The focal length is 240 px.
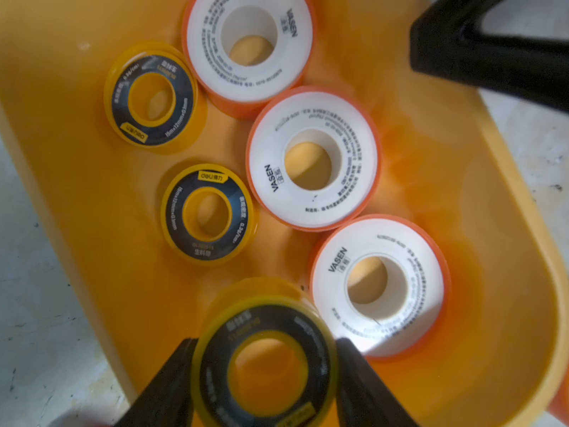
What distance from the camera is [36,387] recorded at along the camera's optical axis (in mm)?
154

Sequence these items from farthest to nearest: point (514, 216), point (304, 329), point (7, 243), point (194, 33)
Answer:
point (7, 243) → point (194, 33) → point (514, 216) → point (304, 329)

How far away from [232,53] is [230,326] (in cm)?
14.8

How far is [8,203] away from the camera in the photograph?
0.503ft

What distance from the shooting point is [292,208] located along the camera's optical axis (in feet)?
0.42

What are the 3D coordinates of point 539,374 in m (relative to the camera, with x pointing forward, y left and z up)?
(0.090, -0.090, -0.053)

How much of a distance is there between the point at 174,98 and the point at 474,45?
13.7 centimetres

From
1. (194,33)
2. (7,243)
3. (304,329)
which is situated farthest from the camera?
(7,243)

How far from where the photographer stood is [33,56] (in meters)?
0.11

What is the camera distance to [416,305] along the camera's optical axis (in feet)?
0.43

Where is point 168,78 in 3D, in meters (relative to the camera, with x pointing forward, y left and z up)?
(0.135, 0.068, 0.073)

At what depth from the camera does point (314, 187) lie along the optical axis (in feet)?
0.50

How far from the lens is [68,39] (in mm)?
116

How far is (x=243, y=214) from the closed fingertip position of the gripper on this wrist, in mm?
69

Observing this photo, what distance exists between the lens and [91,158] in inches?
4.99

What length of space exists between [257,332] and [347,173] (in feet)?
0.29

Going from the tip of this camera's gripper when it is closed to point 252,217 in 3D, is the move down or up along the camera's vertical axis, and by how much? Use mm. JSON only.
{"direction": "up", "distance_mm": 48}

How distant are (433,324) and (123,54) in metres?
0.22

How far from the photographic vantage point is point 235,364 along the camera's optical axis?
77mm

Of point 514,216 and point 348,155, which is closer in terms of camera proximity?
point 514,216

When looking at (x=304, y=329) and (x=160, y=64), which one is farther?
(x=160, y=64)

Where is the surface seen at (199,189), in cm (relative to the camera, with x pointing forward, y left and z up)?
(13.8, 5.1, 1.3)

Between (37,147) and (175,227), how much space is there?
69 mm

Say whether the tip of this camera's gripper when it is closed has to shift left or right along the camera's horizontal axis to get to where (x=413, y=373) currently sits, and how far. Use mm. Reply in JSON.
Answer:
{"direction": "right", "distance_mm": 68}

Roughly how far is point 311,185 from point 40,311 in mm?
200

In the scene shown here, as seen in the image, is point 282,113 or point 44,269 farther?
point 44,269

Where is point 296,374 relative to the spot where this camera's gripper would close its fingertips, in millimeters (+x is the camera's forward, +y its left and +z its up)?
(-14, -9, -1)
